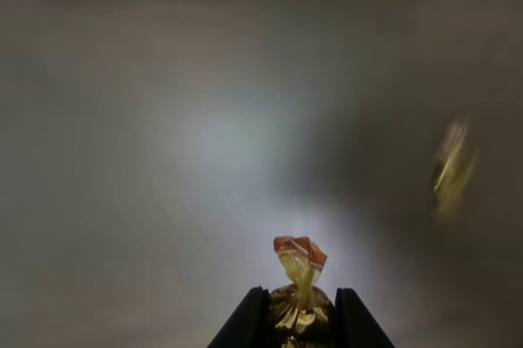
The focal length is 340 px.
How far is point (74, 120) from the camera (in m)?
0.240
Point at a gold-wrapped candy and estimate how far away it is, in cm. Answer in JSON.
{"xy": [300, 337], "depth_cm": 8.0}
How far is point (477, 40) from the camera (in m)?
0.222
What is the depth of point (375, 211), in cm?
23.9
